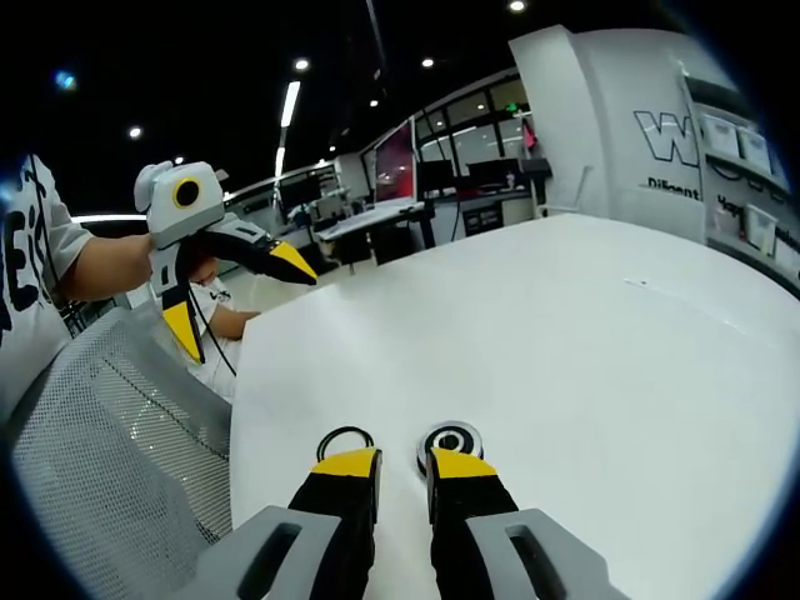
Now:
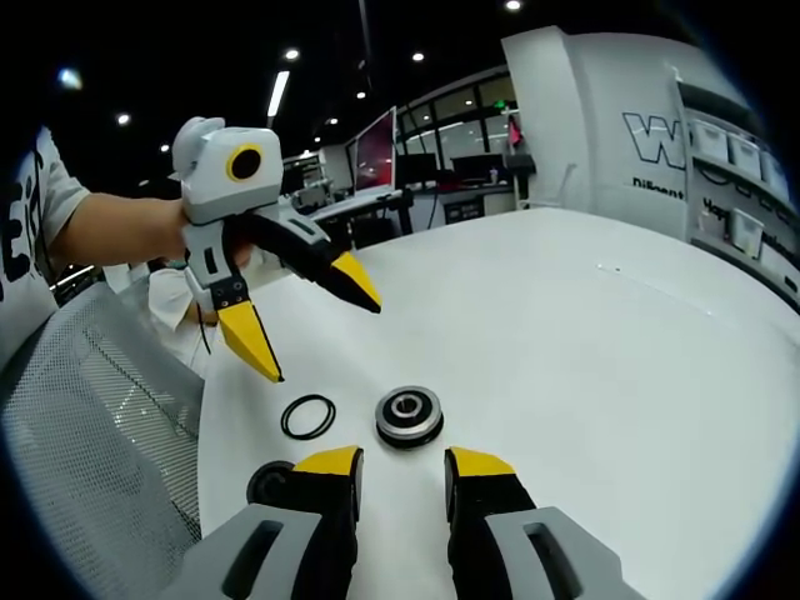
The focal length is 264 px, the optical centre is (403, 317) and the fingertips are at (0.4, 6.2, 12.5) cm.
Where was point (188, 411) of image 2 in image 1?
[207, 430]
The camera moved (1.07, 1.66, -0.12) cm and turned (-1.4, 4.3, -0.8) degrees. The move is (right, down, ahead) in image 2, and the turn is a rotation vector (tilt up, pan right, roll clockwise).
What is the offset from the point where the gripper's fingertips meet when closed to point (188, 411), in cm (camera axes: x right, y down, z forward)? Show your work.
In image 1: (207, 430)
Lens distortion: too large to triangulate
Depth ≈ 20.6 cm
Right of the camera ≈ -23.9 cm
Down from the camera ≈ 10.5 cm
From the fingertips = (right, down, depth) - fingertips = (-23.9, 10.5, 20.6) - (0.4, 6.2, 12.5) = (-24.3, 4.3, 8.1) cm
Between the fingers? no
